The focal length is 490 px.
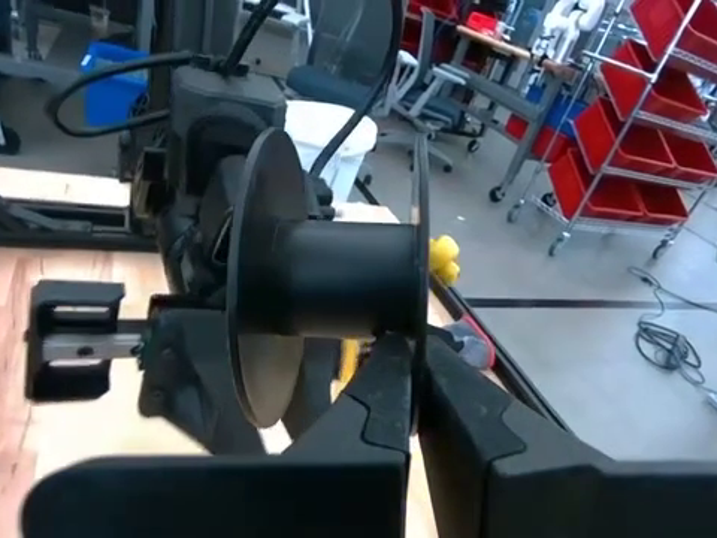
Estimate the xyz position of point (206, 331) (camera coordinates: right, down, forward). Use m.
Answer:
(-0.065, 0.027, 0.208)

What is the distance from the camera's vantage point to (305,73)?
8.902 feet

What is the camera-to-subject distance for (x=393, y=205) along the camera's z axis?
2898mm

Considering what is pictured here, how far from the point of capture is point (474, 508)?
6.5 cm

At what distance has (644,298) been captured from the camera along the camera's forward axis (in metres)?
2.815

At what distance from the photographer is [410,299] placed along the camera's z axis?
118mm

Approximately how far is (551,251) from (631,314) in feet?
1.938

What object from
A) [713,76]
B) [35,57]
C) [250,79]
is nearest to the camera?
[250,79]

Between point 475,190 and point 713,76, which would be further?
point 475,190

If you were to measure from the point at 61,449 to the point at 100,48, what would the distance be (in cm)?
203.0

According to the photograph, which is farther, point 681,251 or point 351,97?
point 681,251

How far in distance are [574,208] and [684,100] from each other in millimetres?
846

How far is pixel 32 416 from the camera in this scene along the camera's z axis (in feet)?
1.186

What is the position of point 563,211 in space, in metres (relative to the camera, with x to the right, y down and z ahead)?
(1.269, -0.355, 2.953)

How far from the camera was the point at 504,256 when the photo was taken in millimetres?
2718

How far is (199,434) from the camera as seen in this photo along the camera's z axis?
206mm

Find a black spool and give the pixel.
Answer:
(320,284)

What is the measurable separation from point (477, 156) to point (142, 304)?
4209 millimetres
